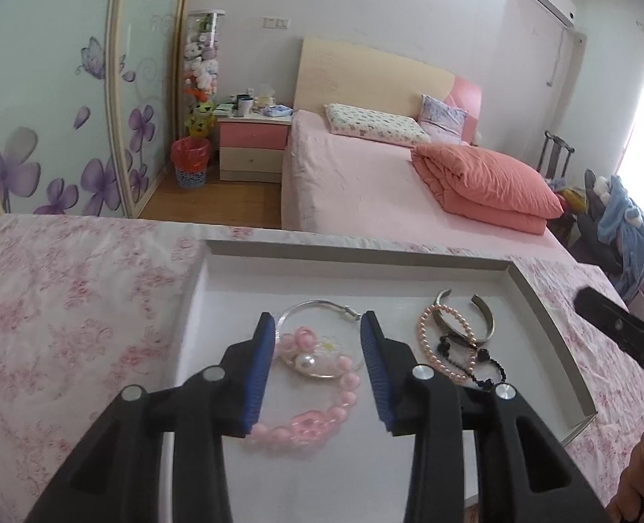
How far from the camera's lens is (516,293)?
264 millimetres

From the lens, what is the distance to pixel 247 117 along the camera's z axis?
5.058 ft

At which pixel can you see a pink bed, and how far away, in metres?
(389, 191), 1.105 metres

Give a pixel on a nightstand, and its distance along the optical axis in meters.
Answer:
[255, 145], 1.657 meters

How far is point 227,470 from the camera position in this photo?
121 mm

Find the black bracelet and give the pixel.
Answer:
(483, 354)

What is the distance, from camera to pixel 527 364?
20.8 centimetres

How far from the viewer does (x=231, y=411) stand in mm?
66

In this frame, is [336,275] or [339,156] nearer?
[336,275]

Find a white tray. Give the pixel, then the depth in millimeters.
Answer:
(540,365), 207 millimeters

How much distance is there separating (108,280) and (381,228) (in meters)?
0.810

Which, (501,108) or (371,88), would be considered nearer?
(371,88)

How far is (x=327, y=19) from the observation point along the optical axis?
4.605 feet

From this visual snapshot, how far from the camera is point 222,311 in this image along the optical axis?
205 mm

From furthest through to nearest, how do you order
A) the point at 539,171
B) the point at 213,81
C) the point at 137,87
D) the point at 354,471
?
the point at 539,171 > the point at 213,81 > the point at 137,87 > the point at 354,471

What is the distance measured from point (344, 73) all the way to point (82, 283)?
199.0 cm

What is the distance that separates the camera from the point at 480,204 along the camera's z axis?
1024 mm

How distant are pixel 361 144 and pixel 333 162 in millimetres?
350

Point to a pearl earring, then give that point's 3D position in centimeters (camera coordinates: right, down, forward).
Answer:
(306, 361), at (-1.0, 6.5, 17.7)

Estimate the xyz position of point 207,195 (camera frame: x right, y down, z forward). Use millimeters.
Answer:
(-726, -413, 1648)

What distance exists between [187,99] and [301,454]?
207.4 centimetres

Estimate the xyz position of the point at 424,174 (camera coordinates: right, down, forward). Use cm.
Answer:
(50.2, -41.9, 127.1)

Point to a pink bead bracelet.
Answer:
(315, 421)
